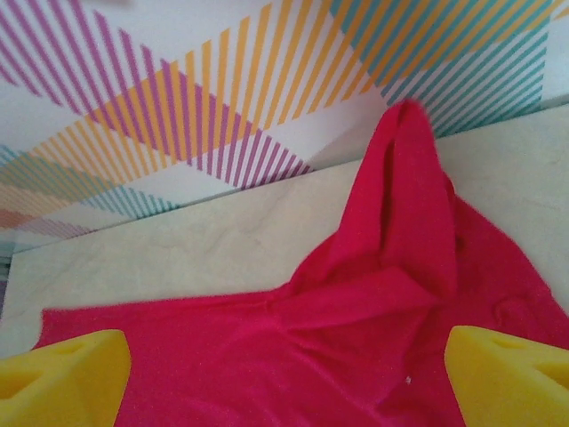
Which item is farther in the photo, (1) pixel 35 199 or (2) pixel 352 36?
(1) pixel 35 199

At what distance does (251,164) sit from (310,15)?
6.40 inches

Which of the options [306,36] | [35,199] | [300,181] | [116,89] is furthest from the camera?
[35,199]

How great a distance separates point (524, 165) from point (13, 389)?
0.911 feet

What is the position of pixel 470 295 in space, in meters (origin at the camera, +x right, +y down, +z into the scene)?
(0.125, 0.053, 0.227)

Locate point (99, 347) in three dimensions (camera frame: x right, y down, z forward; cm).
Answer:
(-4.2, 3.1, 8.1)

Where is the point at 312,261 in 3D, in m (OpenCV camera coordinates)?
(0.027, 0.039, 0.292)

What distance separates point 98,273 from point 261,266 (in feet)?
0.907

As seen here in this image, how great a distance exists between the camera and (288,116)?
242 millimetres

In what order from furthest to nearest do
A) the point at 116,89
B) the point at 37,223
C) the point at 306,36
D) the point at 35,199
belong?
the point at 37,223 → the point at 35,199 → the point at 116,89 → the point at 306,36

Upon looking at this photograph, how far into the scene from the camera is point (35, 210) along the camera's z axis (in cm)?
41.3

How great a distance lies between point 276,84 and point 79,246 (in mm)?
445

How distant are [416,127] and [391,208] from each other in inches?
2.21

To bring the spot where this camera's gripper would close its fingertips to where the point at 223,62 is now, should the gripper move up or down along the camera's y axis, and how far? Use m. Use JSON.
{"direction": "up", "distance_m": 0.118}

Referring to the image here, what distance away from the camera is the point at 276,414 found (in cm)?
28.3

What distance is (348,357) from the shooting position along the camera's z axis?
25.8 cm

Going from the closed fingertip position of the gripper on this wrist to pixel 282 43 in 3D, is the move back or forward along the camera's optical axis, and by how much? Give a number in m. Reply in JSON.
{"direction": "forward", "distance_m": 0.085}

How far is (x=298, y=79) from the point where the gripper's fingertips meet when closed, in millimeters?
160

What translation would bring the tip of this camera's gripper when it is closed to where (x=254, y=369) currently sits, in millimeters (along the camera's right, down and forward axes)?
(-24, 100, 211)

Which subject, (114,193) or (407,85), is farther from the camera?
(114,193)

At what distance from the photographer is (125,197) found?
1.255 feet

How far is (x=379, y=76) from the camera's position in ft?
0.669

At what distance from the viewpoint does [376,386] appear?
0.796 ft

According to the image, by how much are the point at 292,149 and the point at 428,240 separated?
12.7 centimetres

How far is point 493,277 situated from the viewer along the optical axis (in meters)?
0.222

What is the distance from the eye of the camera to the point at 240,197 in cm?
36.1

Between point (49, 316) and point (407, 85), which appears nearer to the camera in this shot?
point (407, 85)
